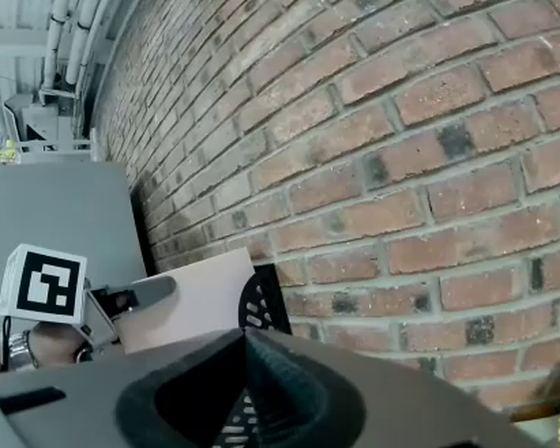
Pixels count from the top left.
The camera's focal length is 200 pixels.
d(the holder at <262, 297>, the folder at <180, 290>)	13.5 cm.
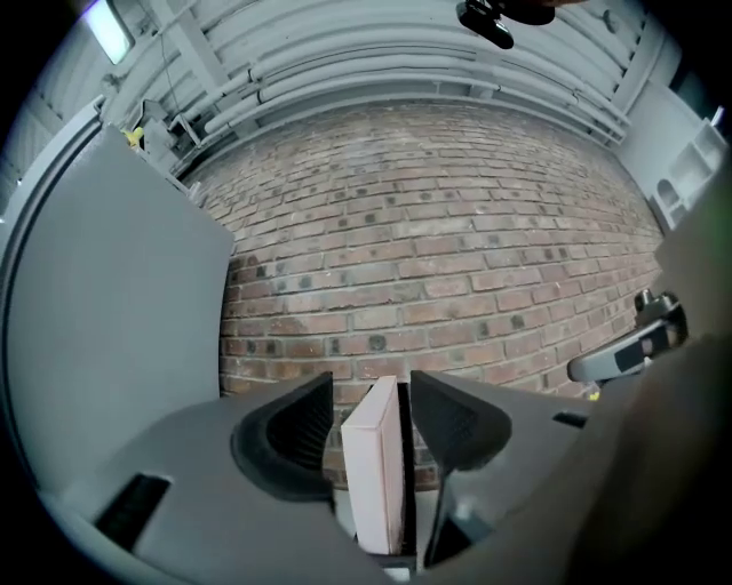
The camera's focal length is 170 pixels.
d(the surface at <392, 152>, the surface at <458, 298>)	60.0 cm.
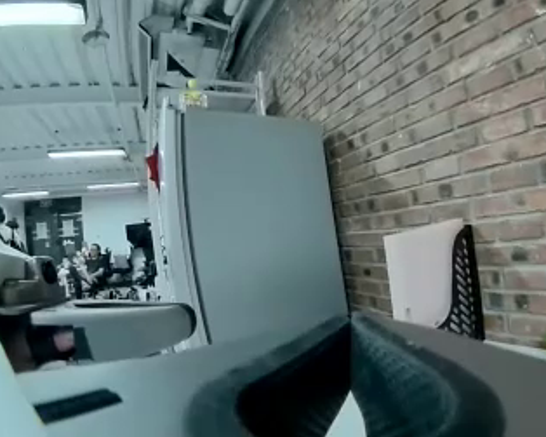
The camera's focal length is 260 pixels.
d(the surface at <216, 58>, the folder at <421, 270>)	217.8 cm.
